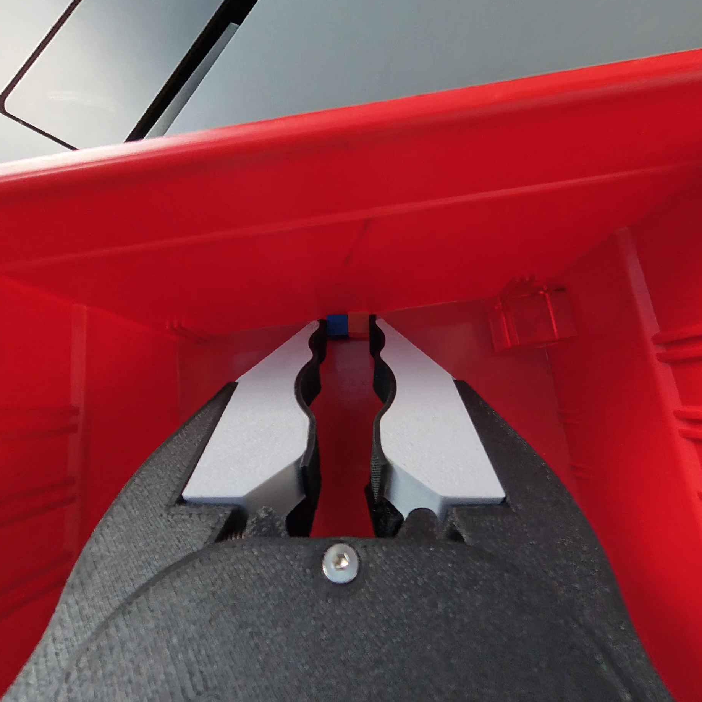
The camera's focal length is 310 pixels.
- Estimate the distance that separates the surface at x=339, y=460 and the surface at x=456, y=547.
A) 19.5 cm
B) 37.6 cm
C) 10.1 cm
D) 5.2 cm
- C
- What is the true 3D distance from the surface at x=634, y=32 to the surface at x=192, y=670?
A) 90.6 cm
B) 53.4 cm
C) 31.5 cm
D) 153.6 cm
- C
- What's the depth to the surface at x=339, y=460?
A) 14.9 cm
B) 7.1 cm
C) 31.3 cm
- A
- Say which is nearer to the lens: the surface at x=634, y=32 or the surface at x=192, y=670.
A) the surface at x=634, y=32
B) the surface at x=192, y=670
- B
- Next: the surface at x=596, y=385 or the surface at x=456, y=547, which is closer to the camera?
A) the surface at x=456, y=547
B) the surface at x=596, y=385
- A
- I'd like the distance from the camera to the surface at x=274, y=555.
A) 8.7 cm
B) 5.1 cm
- B
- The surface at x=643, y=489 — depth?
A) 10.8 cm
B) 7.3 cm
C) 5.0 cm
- A
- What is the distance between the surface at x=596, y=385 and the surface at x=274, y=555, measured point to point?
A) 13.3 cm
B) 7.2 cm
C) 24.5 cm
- A
